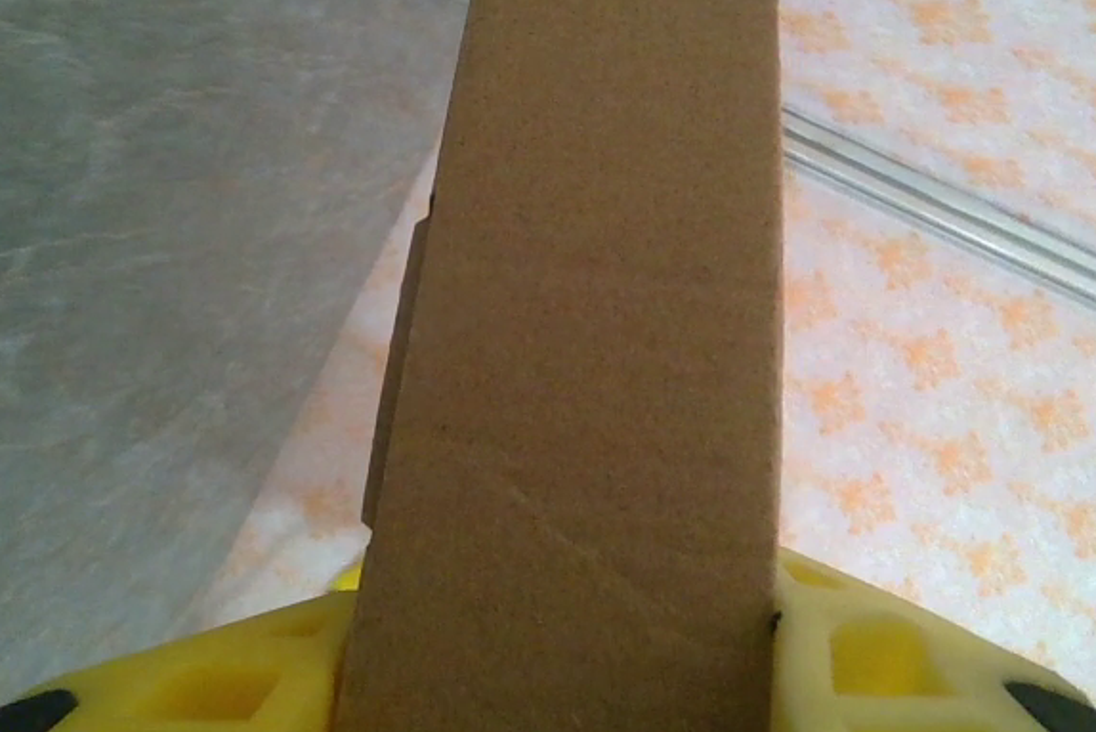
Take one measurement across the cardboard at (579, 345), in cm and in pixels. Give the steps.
True size ≈ 4.1 cm
Opposite edges: (406, 332), (777, 361)
Size in pixels = √((777 - 406)² + (361 - 332)²) = 372 px
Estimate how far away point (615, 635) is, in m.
0.074
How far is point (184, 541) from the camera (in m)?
0.460
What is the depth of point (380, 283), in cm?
68.2
